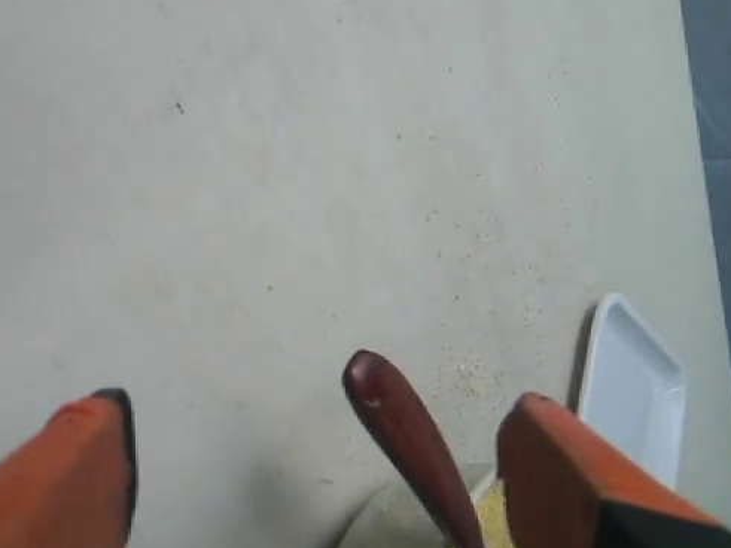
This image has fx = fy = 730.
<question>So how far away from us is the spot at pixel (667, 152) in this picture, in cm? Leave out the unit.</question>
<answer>53.1</answer>
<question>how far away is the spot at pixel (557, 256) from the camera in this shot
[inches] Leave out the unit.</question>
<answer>15.3</answer>
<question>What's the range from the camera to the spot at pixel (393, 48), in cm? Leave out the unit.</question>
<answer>26.6</answer>
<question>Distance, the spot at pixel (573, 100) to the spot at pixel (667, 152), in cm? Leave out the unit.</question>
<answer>16.9</answer>
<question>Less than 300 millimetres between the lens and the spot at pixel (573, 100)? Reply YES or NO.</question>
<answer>NO.</answer>
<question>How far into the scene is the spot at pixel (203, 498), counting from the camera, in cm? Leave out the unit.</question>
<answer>20.4</answer>
